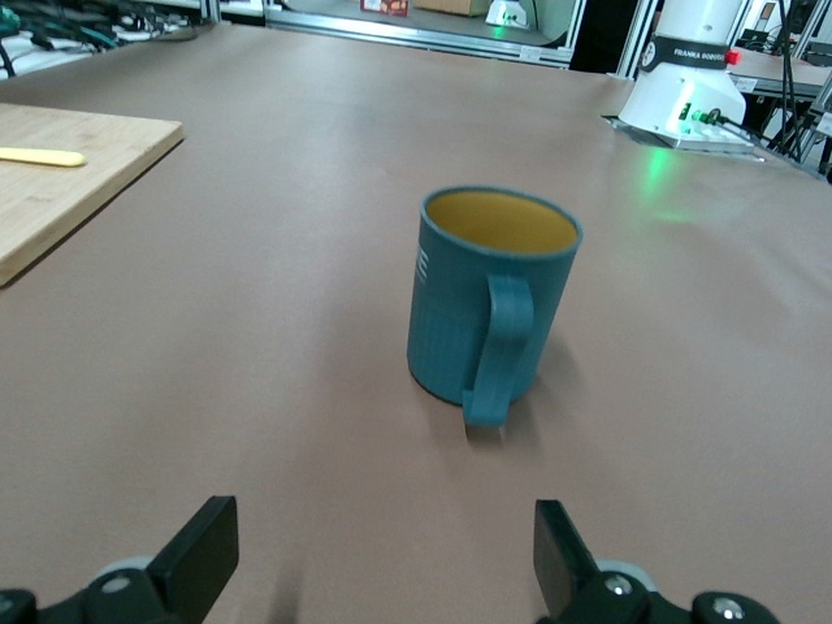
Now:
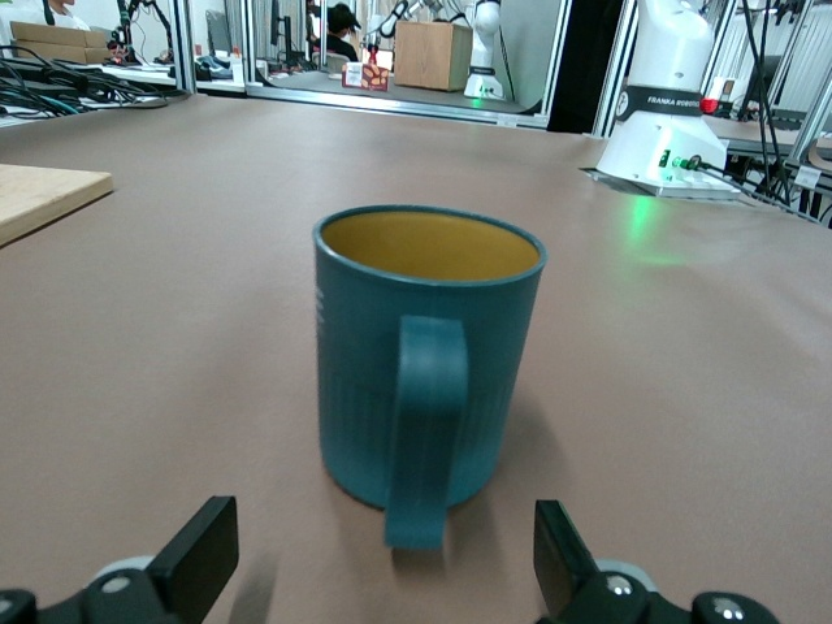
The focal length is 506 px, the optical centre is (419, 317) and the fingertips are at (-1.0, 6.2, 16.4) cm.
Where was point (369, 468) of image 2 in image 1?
[451, 377]
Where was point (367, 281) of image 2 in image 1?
[463, 251]
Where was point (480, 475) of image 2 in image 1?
[525, 383]
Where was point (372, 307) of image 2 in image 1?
[465, 268]
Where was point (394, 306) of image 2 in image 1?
[482, 269]
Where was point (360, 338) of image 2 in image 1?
[455, 289]
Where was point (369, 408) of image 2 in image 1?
[457, 336]
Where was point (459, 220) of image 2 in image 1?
[518, 199]
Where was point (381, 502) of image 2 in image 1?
[459, 400]
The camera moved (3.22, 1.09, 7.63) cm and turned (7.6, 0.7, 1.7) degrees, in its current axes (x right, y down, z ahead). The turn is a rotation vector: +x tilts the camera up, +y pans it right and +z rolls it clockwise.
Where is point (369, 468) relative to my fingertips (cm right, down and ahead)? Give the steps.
In image 1: (451, 377)
Lens distortion: small
Without the rotation = (451, 377) rotated by (-7.6, -0.7, -1.7) degrees = (448, 446)
Shift in x = 448 - 369 = 79 px
Pixels from centre = 448 - 419 = 29 px
Depth = (focal length * move right - pixels from centre * move ahead) / shift = (506 * 3.22 - 29 * 7.63) / 79 = (1629.32 - 221.27) / 79 = 1408.05 / 79 = 17.8 cm
Right of the camera = (x - centre x) * depth / focal length = (369 - 419) * 17.8 / 506 = -1.8 cm
Down from the camera = (y - centre y) * depth / focal length = (468 - 317) * 17.8 / 506 = 5.3 cm
From the fingertips = (right, down, depth) - fingertips = (-1.8, 5.3, 17.8) - (-1.0, 6.2, 16.4) = (-0.8, -0.9, 1.4) cm
Between the fingers? maybe
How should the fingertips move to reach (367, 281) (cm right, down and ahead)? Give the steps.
In image 1: (463, 251)
Lens distortion: small
Without the rotation = (463, 251) rotated by (-7.6, -0.7, -1.7) degrees = (455, 317)
Shift in x = 455 - 367 = 88 px
Pixels from centre = 455 - 419 = 36 px
Depth = (focal length * move right - pixels from centre * move ahead) / shift = (506 * 3.22 - 36 * 7.63) / 88 = (1629.32 - 274.68) / 88 = 1354.64 / 88 = 15.4 cm
Right of the camera = (x - centre x) * depth / focal length = (367 - 419) * 15.4 / 506 = -1.6 cm
Down from the camera = (y - centre y) * depth / focal length = (281 - 317) * 15.4 / 506 = -1.1 cm
From the fingertips = (right, down, depth) - fingertips = (-1.6, -1.1, 15.4) - (-1.0, 6.2, 16.4) = (-0.6, -7.3, -1.0) cm
Between the fingers? no
